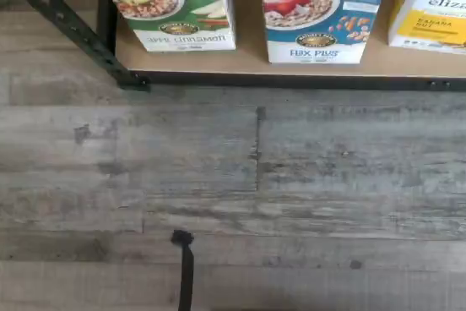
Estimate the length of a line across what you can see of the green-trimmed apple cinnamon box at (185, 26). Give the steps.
Physical size ≈ 12.8 cm
Endpoints: (129, 26), (233, 26)
Size in the image = 233 - 129 = 104 px
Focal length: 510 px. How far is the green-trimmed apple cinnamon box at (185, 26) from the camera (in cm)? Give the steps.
Depth = focal length × physical size / size in the image = 510 × 12.8 / 104 = 62.8 cm
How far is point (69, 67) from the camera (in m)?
0.82
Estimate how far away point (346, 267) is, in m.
0.78
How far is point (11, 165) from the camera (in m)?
0.82
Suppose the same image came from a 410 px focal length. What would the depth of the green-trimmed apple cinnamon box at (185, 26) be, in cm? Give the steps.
Depth = focal length × physical size / size in the image = 410 × 12.8 / 104 = 50.5 cm
